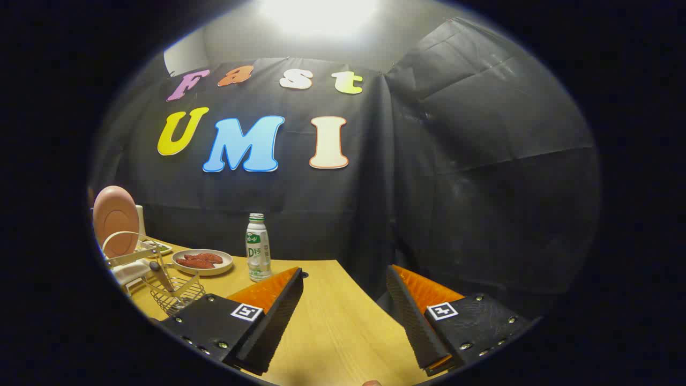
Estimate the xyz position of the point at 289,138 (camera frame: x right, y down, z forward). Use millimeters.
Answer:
(-254, -303, 683)

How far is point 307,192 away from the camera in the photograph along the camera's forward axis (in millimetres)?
682

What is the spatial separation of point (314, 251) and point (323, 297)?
0.37 metres

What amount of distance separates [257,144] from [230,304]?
0.74 meters

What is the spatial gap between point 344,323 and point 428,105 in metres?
0.81

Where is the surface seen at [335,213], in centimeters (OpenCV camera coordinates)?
(-5.2, 6.2, 70.3)

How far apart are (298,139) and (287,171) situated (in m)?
0.17

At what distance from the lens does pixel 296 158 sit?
683mm

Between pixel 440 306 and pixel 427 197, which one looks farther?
pixel 427 197

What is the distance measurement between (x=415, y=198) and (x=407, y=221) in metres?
0.11

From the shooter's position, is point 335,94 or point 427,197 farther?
point 335,94

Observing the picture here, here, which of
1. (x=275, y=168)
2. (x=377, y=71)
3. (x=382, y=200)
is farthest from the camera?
(x=377, y=71)

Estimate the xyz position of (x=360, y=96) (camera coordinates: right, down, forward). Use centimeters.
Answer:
(6.4, -64.9, 80.7)

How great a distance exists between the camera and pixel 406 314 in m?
0.08

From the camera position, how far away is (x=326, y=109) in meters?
0.75

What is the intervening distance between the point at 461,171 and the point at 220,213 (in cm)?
87.8

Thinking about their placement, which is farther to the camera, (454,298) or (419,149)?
(419,149)

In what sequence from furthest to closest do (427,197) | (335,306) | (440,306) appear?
(427,197) > (335,306) > (440,306)

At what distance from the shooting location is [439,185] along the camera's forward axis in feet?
1.75

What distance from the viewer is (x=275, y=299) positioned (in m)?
0.09

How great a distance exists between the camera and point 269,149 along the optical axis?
656 millimetres

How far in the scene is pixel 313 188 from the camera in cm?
68.9

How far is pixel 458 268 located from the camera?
41.4 centimetres
